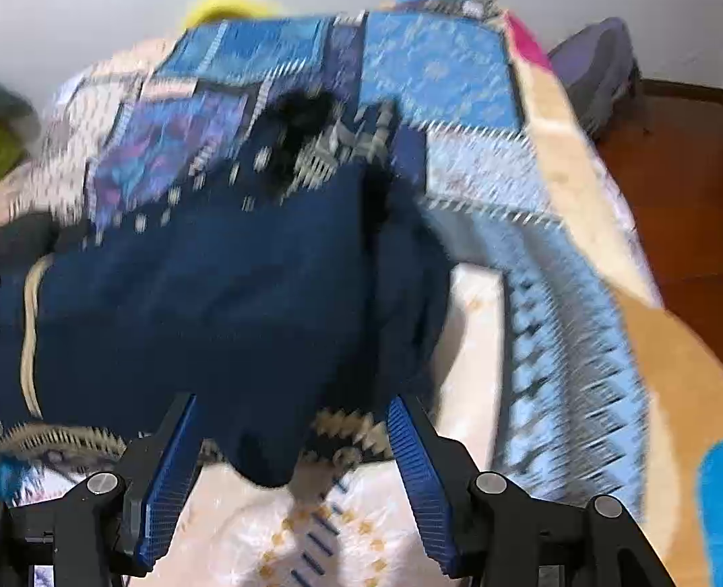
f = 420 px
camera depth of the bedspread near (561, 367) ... 7 inches
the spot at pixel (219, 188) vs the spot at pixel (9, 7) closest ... The spot at pixel (219, 188)
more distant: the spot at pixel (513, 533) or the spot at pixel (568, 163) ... The spot at pixel (568, 163)
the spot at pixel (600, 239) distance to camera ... 14 inches
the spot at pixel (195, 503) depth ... 8 inches
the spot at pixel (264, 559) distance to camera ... 6 inches
